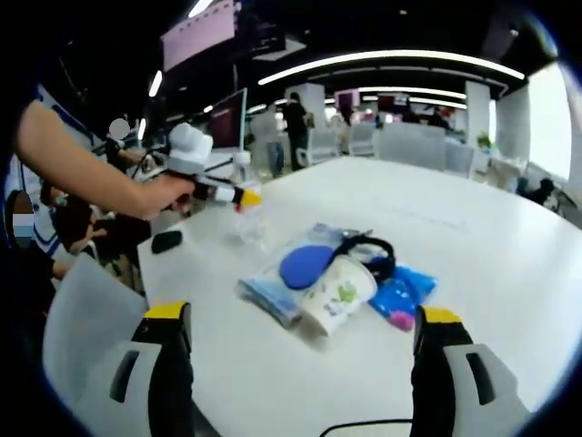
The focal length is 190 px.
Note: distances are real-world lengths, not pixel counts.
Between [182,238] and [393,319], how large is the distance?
49.3 cm

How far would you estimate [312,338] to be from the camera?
20.4cm

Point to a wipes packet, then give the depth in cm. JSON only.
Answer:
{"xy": [268, 293], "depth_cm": 26.1}

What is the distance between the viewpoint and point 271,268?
1.034 ft

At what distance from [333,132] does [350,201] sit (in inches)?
92.82

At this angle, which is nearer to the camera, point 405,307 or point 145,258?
point 405,307

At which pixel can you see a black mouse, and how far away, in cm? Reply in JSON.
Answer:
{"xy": [167, 241], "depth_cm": 40.3}

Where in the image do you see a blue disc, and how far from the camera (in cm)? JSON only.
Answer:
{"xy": [305, 267], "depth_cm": 30.6}

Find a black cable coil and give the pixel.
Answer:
[367,255]

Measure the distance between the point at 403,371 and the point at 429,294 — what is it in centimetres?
12.8

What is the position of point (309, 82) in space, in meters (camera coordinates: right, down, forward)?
(0.291, -4.043, 4.541)

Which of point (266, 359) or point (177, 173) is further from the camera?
point (177, 173)

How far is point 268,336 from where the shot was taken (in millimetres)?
210

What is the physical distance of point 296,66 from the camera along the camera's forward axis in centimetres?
355.9

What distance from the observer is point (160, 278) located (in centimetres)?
31.0

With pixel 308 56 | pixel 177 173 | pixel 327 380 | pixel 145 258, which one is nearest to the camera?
pixel 327 380

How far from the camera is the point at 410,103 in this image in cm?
238.9

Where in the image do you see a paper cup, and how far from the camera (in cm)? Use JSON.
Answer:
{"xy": [337, 297], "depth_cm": 19.3}

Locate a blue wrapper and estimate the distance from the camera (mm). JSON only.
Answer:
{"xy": [397, 298], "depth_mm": 226}

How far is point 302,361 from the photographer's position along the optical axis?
17.7 centimetres

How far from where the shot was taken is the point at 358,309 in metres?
0.232

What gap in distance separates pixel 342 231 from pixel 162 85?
5.205 meters

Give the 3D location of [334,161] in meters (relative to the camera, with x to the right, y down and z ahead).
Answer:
(0.192, -0.333, 1.023)
